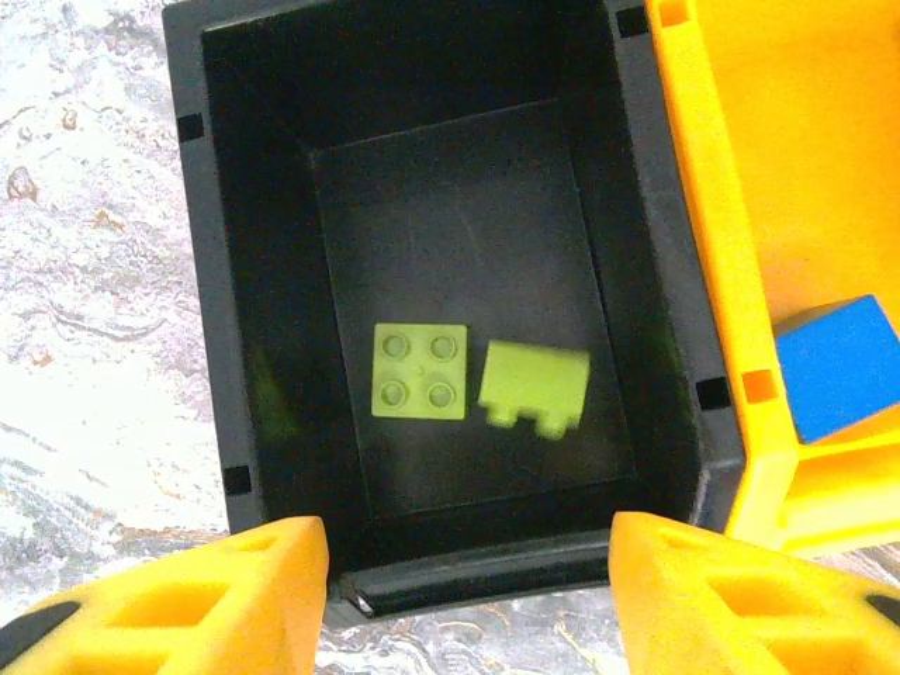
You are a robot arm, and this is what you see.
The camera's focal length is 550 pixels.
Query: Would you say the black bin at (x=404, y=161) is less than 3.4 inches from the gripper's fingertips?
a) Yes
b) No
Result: b
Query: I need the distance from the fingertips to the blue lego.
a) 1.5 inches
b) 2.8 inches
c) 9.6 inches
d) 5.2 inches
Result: d
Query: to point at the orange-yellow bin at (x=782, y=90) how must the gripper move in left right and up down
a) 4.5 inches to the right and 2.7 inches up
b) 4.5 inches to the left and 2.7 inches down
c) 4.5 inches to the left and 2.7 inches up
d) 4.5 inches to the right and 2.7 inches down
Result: a
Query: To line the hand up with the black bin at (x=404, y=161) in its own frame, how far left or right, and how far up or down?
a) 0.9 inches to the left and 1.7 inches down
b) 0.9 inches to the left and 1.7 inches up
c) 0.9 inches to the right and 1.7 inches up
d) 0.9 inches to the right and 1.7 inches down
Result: b
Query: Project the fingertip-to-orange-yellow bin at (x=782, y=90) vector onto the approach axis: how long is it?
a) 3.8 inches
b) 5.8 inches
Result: b
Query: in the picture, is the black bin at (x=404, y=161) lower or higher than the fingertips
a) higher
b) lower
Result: a
